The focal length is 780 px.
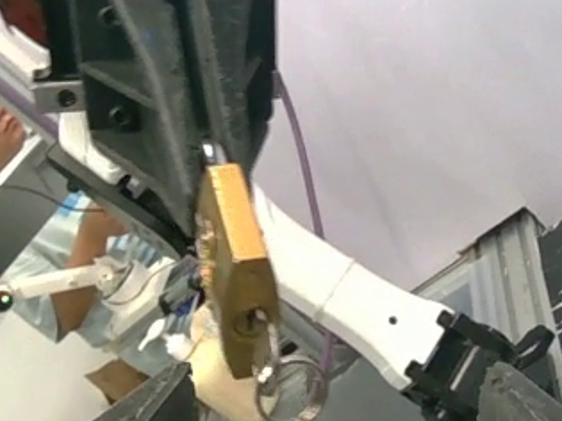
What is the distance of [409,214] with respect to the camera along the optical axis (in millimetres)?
896

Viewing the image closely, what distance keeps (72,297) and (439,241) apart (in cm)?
89.4

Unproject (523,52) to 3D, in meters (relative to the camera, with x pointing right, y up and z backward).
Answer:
(0.244, 0.158, -0.773)

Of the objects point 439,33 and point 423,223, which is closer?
point 439,33

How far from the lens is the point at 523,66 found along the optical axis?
78.0 centimetres

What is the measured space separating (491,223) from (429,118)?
155 millimetres

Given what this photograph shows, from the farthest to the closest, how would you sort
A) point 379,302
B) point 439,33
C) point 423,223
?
point 423,223
point 439,33
point 379,302

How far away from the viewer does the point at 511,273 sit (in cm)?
81.9

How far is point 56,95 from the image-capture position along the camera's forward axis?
0.257m

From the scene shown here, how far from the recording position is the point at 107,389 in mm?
2876

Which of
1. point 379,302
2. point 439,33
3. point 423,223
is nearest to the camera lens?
point 379,302

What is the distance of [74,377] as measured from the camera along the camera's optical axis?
284.6 centimetres

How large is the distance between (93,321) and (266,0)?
1448 millimetres

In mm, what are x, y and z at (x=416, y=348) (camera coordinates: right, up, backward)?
(101, -103, -562)

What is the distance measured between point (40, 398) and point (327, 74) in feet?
7.278

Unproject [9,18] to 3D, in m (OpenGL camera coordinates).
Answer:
(-0.124, 0.088, -0.377)

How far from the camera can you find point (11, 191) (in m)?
1.056

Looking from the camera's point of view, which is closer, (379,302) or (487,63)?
(379,302)

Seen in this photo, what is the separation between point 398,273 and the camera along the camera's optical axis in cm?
94.2

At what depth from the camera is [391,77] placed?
2.654 feet

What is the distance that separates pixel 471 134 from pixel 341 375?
33.5 cm

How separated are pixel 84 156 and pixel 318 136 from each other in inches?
14.80

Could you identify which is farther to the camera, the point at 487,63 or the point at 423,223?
the point at 423,223
